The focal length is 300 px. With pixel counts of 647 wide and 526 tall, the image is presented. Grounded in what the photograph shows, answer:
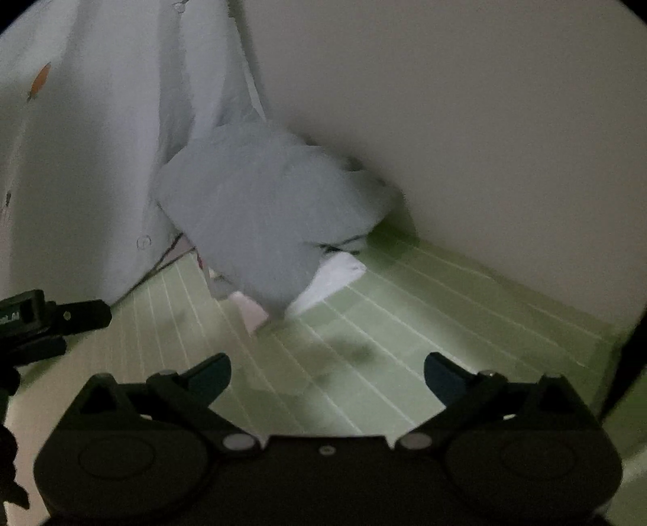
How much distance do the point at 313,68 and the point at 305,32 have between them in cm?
6.2

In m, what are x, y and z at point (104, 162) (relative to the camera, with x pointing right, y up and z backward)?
(-0.383, 0.205, -0.384)

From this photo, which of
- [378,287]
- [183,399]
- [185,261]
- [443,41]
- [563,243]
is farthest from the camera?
[185,261]

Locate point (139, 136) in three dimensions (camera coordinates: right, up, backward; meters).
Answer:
(-0.329, 0.252, -0.409)

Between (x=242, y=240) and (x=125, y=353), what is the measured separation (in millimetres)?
291

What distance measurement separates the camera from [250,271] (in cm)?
37.1

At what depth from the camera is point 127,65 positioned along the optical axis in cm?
32.5

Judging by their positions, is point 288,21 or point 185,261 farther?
point 185,261

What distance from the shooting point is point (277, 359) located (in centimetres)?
34.0

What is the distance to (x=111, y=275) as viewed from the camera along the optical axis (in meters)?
0.490

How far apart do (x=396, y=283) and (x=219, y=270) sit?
22.6cm

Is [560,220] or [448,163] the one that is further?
[448,163]

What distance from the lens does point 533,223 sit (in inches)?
10.67

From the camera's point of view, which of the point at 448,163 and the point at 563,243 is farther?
the point at 448,163

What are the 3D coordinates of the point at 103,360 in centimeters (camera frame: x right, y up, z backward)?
(-39.5, -13.7, -41.5)

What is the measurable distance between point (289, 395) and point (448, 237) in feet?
0.947

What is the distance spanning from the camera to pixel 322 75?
1.222ft

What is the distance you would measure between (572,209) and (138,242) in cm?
66.4

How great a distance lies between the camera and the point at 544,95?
0.574 ft

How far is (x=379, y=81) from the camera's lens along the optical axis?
0.311 metres

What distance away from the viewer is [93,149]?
1.180ft

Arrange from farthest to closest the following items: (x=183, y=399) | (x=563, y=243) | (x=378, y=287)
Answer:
(x=378, y=287)
(x=563, y=243)
(x=183, y=399)

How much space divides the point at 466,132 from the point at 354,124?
179 millimetres
